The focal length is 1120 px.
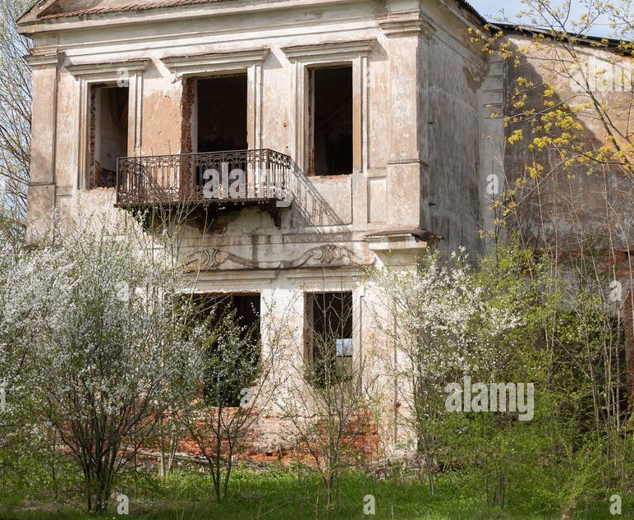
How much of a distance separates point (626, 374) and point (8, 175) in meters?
17.7

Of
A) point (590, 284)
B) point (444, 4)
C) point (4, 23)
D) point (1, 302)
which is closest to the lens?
point (1, 302)

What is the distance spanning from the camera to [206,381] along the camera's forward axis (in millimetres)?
15459

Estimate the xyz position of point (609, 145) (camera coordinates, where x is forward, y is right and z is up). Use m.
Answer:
(15.25, 3.91, 1.53)

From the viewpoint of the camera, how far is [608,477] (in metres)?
14.5

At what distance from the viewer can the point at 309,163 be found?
19.2 meters

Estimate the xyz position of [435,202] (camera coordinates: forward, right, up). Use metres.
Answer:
(19.06, 1.99, 0.97)

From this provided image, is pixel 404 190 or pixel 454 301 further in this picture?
pixel 404 190

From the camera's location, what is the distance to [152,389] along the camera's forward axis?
1440 cm

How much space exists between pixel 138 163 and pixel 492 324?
7.53 m

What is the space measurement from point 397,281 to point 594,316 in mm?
2835

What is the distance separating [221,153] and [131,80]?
271 cm

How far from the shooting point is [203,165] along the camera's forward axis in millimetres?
19542

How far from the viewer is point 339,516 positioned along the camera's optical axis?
566 inches

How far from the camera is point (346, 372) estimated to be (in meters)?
15.5

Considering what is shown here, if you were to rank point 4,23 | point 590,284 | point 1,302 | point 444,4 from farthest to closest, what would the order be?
point 4,23 → point 444,4 → point 590,284 → point 1,302

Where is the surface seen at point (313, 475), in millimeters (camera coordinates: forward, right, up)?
(16278, -59, -3091)

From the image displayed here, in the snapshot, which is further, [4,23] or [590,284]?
[4,23]

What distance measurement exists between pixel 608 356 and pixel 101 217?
904 centimetres

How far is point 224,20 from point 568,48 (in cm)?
656

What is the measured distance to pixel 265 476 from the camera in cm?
1726

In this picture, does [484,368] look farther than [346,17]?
No

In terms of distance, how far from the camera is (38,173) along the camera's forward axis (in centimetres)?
2061
